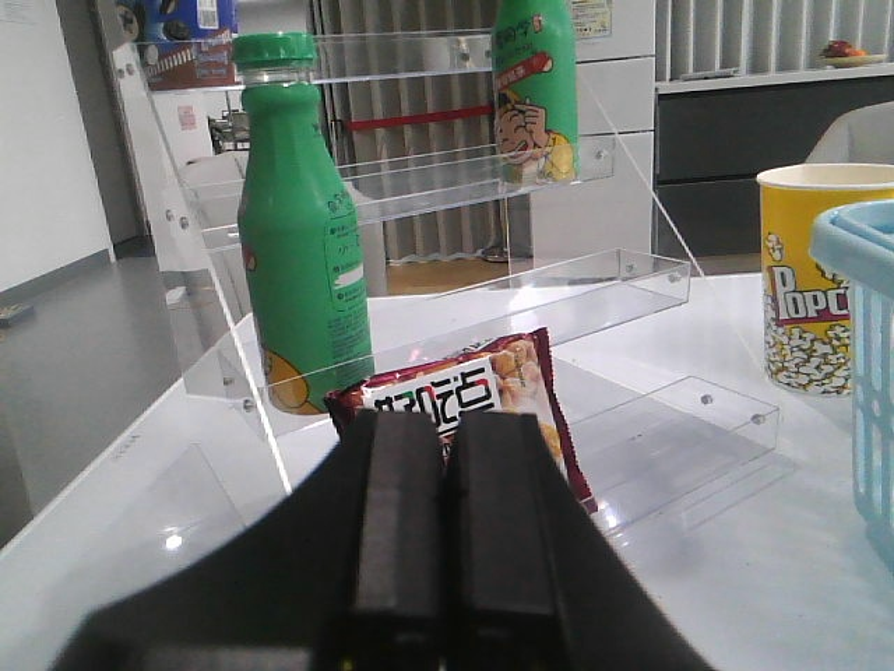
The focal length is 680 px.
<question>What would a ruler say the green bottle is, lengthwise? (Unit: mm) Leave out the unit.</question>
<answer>199</answer>
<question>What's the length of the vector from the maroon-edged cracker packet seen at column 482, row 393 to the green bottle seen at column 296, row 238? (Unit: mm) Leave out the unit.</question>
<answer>134</answer>
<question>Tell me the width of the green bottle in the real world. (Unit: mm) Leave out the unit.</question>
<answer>64</answer>
